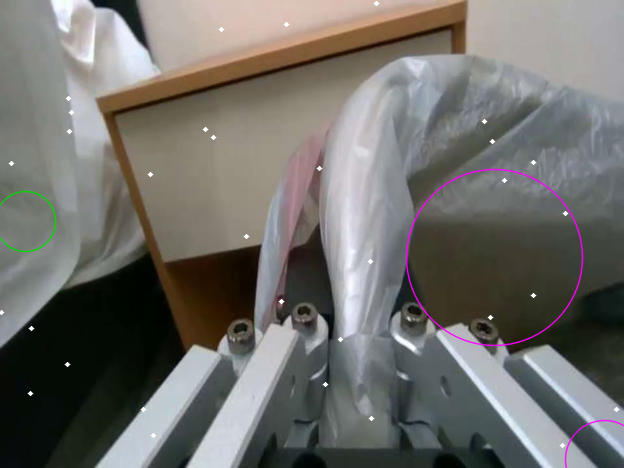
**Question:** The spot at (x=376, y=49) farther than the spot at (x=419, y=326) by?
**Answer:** approximately 209 mm

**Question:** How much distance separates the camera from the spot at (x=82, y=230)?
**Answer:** approximately 364 mm

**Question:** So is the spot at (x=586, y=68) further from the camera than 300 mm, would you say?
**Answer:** yes

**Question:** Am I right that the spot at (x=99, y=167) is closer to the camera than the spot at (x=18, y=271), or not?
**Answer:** no

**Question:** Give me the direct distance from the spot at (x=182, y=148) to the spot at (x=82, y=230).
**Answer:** approximately 138 mm

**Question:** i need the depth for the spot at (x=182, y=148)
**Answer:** approximately 358 mm

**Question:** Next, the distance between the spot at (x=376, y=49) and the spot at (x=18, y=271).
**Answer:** approximately 339 mm

